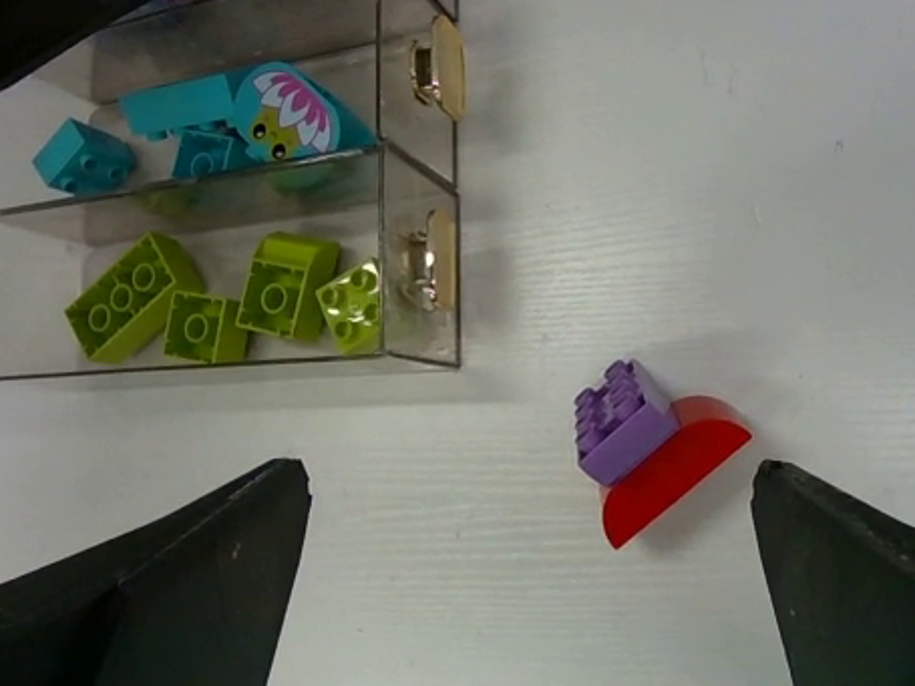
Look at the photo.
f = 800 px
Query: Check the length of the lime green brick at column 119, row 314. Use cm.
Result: 6.9 cm.
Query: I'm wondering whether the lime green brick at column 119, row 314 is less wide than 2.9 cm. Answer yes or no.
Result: No.
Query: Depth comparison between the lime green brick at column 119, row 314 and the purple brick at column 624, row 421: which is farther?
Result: The lime green brick.
